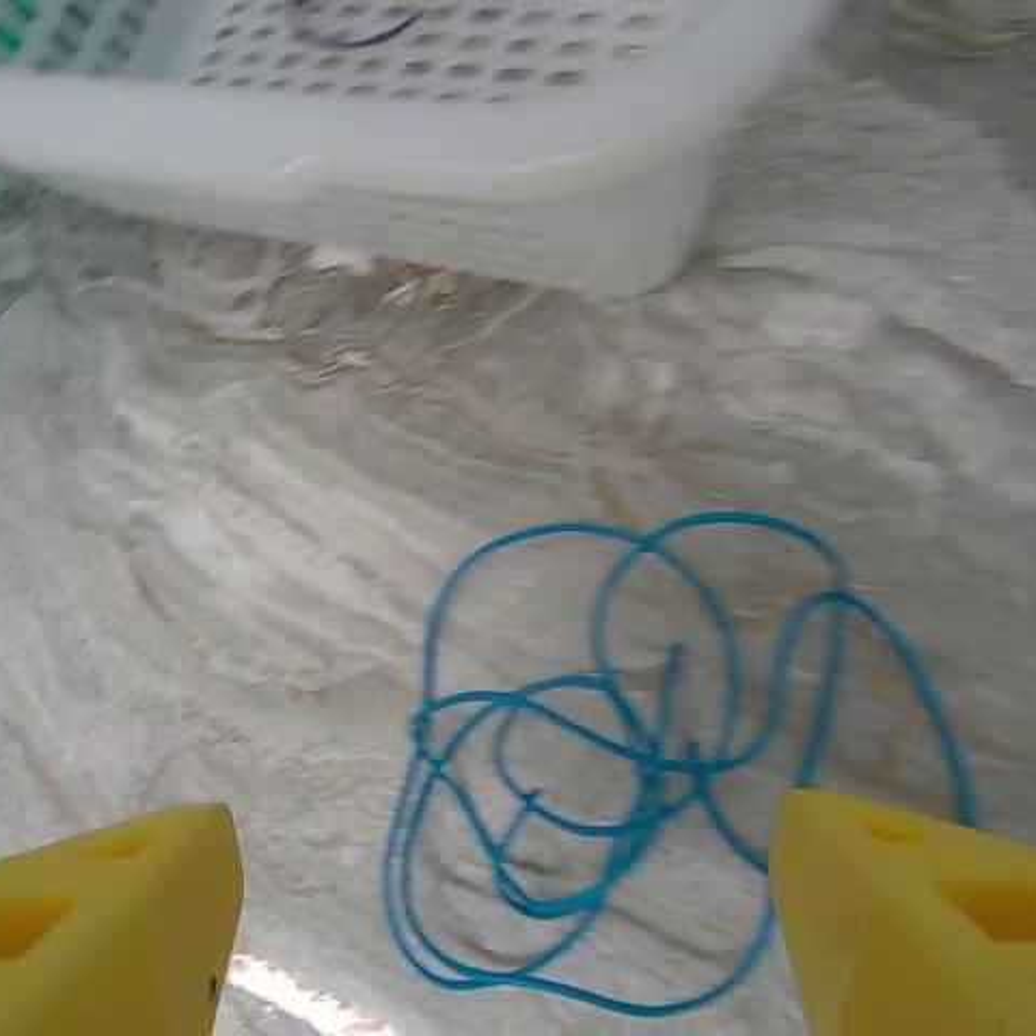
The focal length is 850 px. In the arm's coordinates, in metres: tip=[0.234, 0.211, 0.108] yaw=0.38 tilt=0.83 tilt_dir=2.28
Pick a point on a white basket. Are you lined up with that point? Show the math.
White basket: pixel (527, 141)
Spot straight below the gripper: (653, 822)
Gap right in the image ≈ 0.011 m (measured parallel to the ground, though from here the point appears left of the landing spot)
Gap up in the image ≈ 0.081 m
Image right, in the arm's axes = (cos(yaw), sin(yaw)) = (cos(0.38), sin(0.38)) = (0.929, 0.371)
Image up, in the arm's axes = (-sin(yaw), cos(yaw)) = (-0.371, 0.929)
Move = gap right × image right + gap up × image up = 0.011 × (0.929, 0.371) + 0.081 × (-0.371, 0.929) = (-0.020, 0.079) m
New position = tip + move = (0.234, 0.211) + (-0.020, 0.079) = (0.214, 0.290) m
Distance to move = √((-0.020)² + 0.079²) = 0.081 m
Lined up (within 0.02 m)? 0.081 ≥ 0.02, so no
